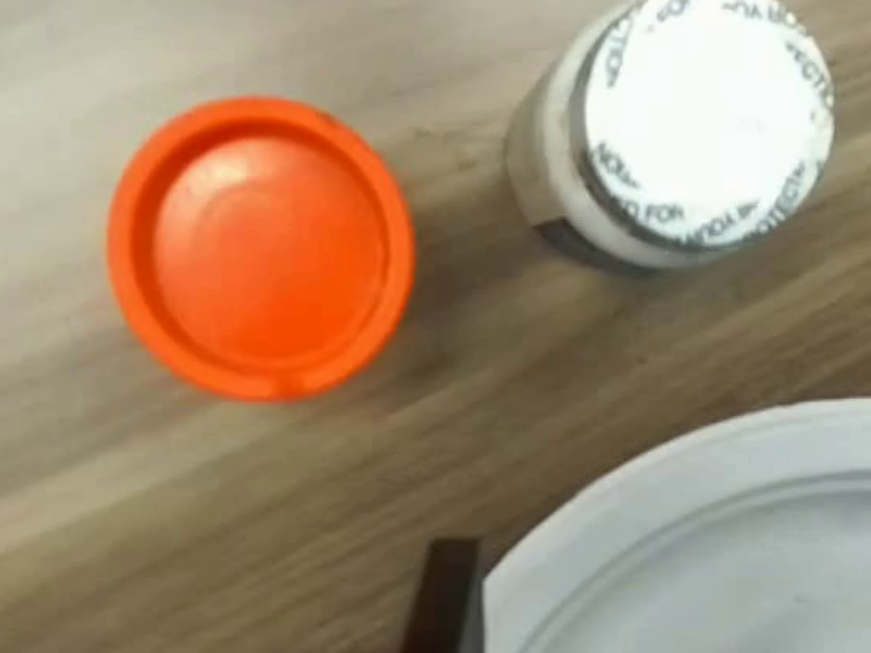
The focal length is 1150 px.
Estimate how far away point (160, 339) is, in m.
0.194
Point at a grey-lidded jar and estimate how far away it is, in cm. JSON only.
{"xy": [667, 149], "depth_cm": 17.5}
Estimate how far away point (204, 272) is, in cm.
19.7
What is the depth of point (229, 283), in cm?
19.8
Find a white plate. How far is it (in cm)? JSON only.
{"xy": [793, 612], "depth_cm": 27.6}
